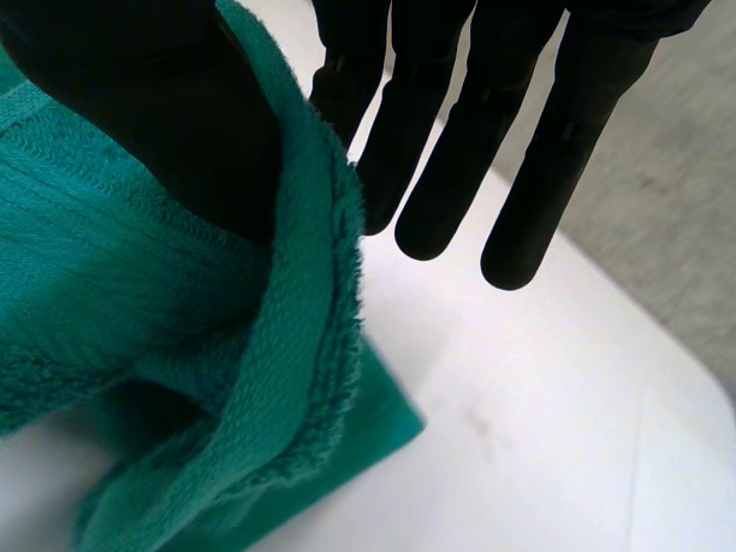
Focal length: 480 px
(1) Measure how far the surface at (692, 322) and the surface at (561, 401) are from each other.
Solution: 32.2 centimetres
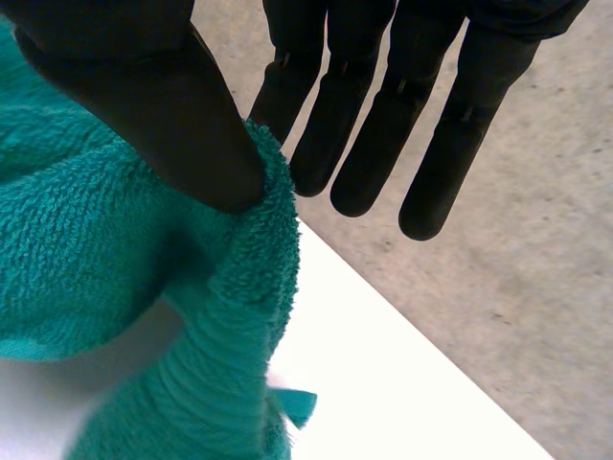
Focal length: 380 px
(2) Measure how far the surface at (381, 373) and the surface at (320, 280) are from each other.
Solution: 15.9 centimetres
